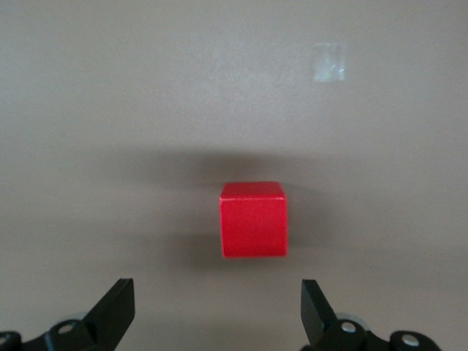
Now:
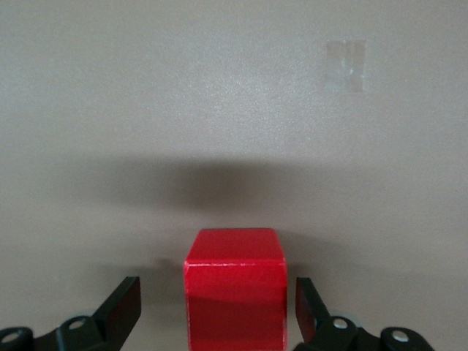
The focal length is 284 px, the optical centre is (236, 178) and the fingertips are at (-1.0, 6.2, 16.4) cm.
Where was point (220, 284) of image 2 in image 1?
[243, 212]
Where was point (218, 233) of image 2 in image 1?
[239, 185]
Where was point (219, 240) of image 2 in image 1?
[241, 188]
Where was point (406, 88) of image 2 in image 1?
[375, 77]
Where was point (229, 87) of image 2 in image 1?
[246, 80]
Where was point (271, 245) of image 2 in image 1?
[277, 189]
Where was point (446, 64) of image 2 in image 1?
[405, 59]
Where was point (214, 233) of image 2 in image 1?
[236, 185]
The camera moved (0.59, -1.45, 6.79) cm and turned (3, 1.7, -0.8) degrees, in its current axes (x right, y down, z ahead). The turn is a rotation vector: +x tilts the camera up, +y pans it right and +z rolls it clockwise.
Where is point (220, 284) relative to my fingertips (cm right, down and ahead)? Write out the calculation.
Same point in image 1: (243, 212)
Lens distortion: small
With the camera's turn undone = (243, 212) rotated by (-3, -1.7, 0.8) degrees = (234, 227)
Shift in y = 227 - 284 = -57 px
Pixels from centre = 227 - 178 = 49 px
Depth = (focal length * move down - pixels from centre * move ahead) / shift = (284 * (-1.45) - 49 * 6.79) / (-57) = (-411.8 - 332.71) / (-57) = -744.51 / (-57) = 13.1 cm
Right of the camera = (x - centre x) * depth / focal length = (220 - 236) * 13.1 / 284 = -0.7 cm
Down from the camera = (y - centre y) * depth / focal length = (284 - 178) * 13.1 / 284 = 4.9 cm
From the fingertips = (right, down, depth) - fingertips = (-0.7, 4.9, 13.1) - (-1.0, 6.2, 16.4) = (0.3, -1.3, -3.3) cm
Is that point where the fingertips would close? maybe
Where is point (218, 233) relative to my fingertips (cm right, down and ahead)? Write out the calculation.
Same point in image 1: (239, 185)
Lens distortion: small
With the camera's turn undone = (239, 185) rotated by (-3, -1.7, 0.8) degrees = (230, 200)
Shift in y = 200 - 233 = -33 px
Pixels from centre = 200 - 178 = 22 px
Depth = (focal length * move down - pixels from centre * move ahead) / shift = (284 * (-1.45) - 22 * 6.79) / (-33) = (-411.8 - 149.38) / (-33) = -561.18 / (-33) = 17.0 cm
Right of the camera = (x - centre x) * depth / focal length = (218 - 236) * 17.0 / 284 = -1.1 cm
Down from the camera = (y - centre y) * depth / focal length = (233 - 178) * 17.0 / 284 = 3.3 cm
From the fingertips = (right, down, depth) - fingertips = (-1.1, 3.3, 17.0) - (-1.0, 6.2, 16.4) = (-0.1, -2.9, 0.6) cm
Is that point where the fingertips would close? no
